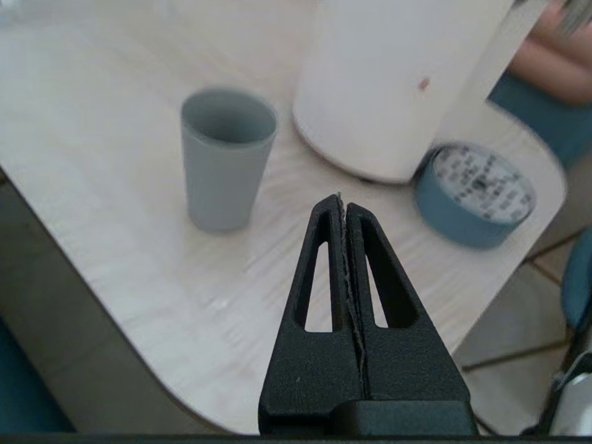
the grey cup at pixel (227, 158) depth estimate: 30.3 cm.
the grey cup at pixel (227, 158) real width: 7.0 cm.
the grey cup at pixel (227, 158) major axis length: 12.7 cm.
